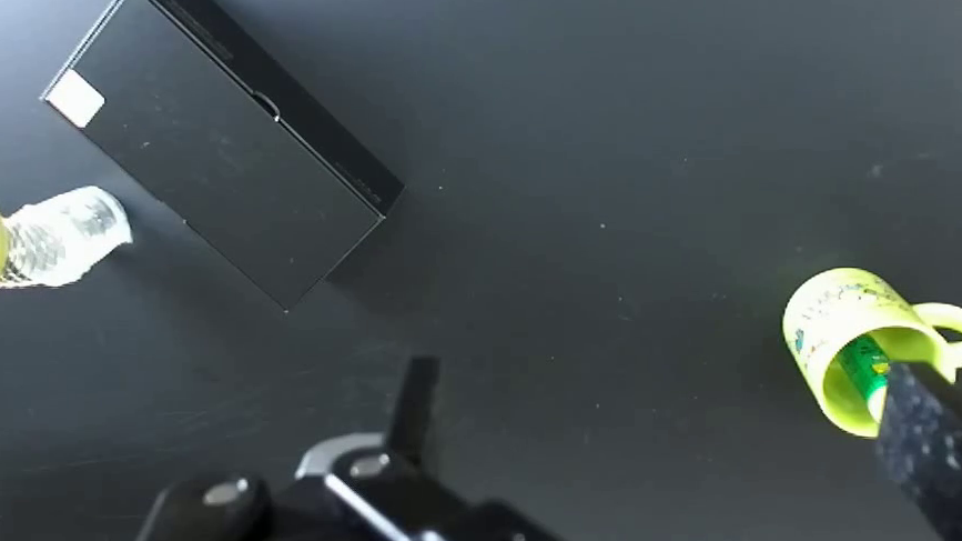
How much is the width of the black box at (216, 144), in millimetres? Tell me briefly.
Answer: About 118 mm.
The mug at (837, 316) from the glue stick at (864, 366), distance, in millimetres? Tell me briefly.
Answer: About 46 mm, straight-line.
